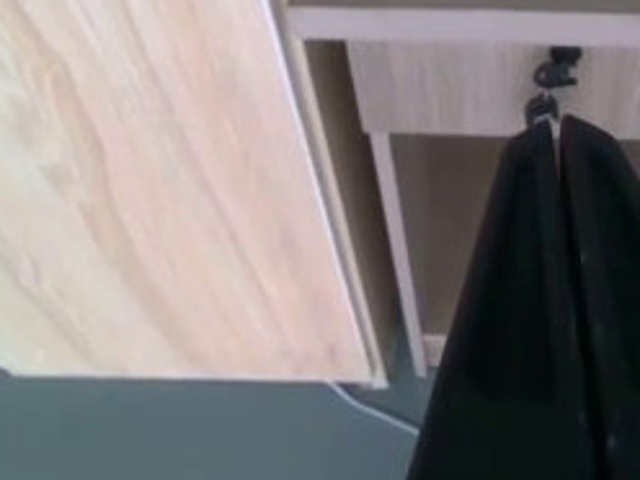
What's the depth of pixel 450,161 in this frame, in millimeters?
approx. 1158 mm
Between pixel 207,463 and pixel 403,370, how far is it, in millimeters?
approx. 281 mm
Estimate the real-world distance between pixel 383,179 and pixel 223,375. Report lengths in millimeters.
approx. 463 mm
For this photo, is pixel 383,179 or pixel 207,463 closer to the camera?
pixel 383,179
How far from pixel 450,161 is pixel 192,89, in millimeters?
approx. 604 mm
Report the depth value at pixel 192,89. Report lengths in millimeters.
approx. 618 mm
For my depth test, please say which of pixel 403,370 and pixel 241,246 is the farther object.
pixel 403,370
